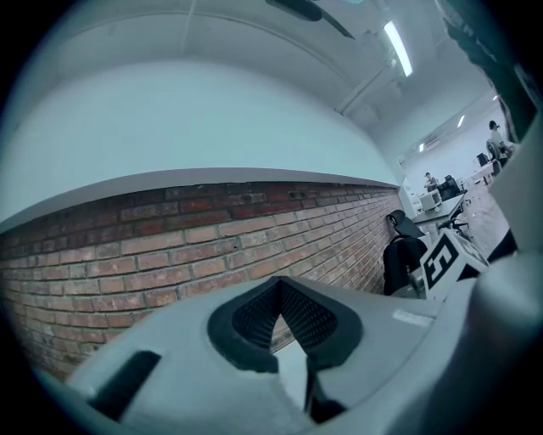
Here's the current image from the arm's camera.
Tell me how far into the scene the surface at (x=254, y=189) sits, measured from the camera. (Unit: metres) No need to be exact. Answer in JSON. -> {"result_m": 0.57}
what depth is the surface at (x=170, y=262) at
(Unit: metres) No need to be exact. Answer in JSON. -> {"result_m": 0.33}
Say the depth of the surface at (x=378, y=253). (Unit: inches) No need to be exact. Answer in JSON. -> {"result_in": 35}
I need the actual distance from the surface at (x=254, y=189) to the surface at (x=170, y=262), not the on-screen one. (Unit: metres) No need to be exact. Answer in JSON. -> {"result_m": 0.43}
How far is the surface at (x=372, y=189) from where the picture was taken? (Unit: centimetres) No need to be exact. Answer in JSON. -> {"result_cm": 131}
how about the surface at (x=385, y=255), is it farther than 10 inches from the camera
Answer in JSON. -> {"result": true}
